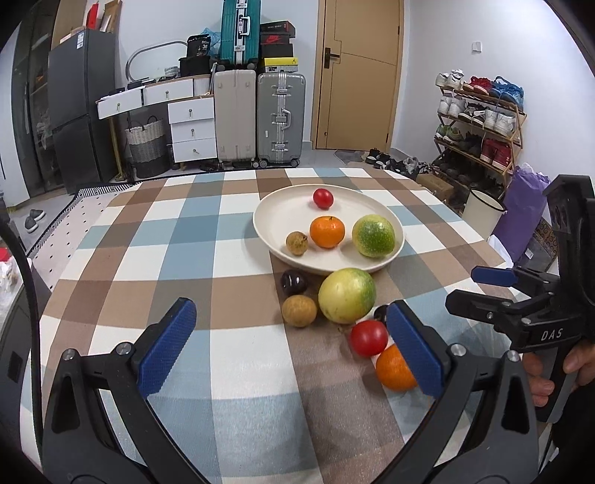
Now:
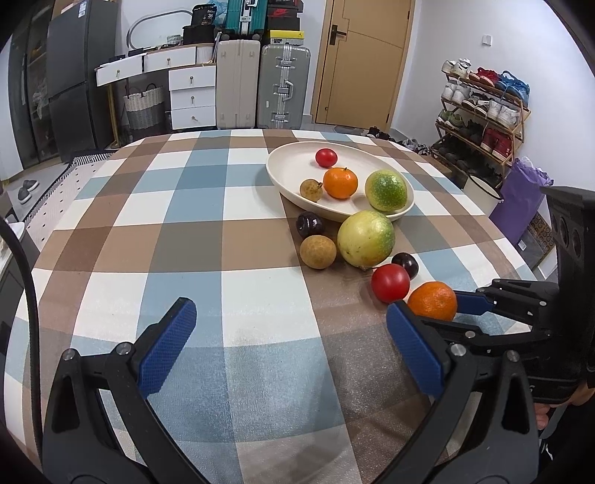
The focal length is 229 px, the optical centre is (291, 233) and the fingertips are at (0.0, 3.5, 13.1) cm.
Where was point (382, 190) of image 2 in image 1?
[368, 238]
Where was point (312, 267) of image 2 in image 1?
[293, 325]
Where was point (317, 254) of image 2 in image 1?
[296, 315]
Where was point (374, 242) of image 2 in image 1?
[351, 304]
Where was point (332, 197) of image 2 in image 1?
[319, 246]
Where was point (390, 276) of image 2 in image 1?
[367, 333]
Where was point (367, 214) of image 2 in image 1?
[345, 274]
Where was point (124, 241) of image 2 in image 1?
[123, 296]
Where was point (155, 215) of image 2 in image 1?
[151, 271]
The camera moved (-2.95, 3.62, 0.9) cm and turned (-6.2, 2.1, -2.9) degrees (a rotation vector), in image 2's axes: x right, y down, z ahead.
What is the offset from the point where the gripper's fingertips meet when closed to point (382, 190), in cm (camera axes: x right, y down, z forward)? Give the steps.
Match in image 1: (368, 238)
Lens distortion: too large to triangulate
Depth ~ 28.0 cm
Right of the camera ~ 12.0 cm
Down from the camera ~ -5.7 cm
Offset = (right, down, depth) - fingertips = (12.0, -5.7, 28.0) - (0.0, 3.5, 13.1) = (12.0, -9.2, 14.9) cm
Between the fingers? no
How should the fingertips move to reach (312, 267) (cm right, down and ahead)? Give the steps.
Match in image 1: (293, 325)
Lens distortion: small
Corrected for the turn = (293, 325) rotated by (6.2, -2.1, 2.9) degrees = (281, 297)
Disparity in x = 281 - 312 = -31 px
Pixels from centre = 281 - 291 = -10 px
Depth = (focal length * move right - pixels from centre * move ahead) / disparity = (229 * (-2.95) - (-10) * 0.9) / (-31) = (-675.55 - (-9)) / (-31) = -666.55 / (-31) = 21.5 cm
Right of the camera = (x - centre x) * depth / focal length = (312 - 291) * 21.5 / 229 = 2.0 cm
Down from the camera = (y - centre y) * depth / focal length = (267 - 233) * 21.5 / 229 = 3.2 cm
Offset = (right, down, depth) - fingertips = (2.0, 3.2, 21.5) - (0.0, 3.5, 13.1) = (2.0, -0.3, 8.4) cm
Between the fingers? no
